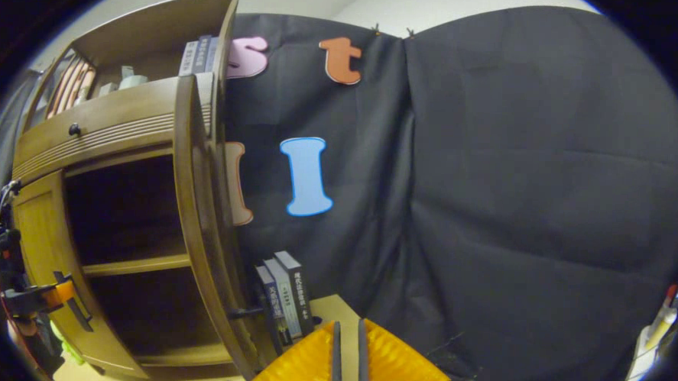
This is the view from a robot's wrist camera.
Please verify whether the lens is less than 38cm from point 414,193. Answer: nope
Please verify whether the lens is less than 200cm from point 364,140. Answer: yep
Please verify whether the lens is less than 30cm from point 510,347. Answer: nope
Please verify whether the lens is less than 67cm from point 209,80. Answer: yep
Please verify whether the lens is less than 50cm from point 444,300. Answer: nope
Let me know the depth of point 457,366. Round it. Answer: It's roughly 66cm from the lens.
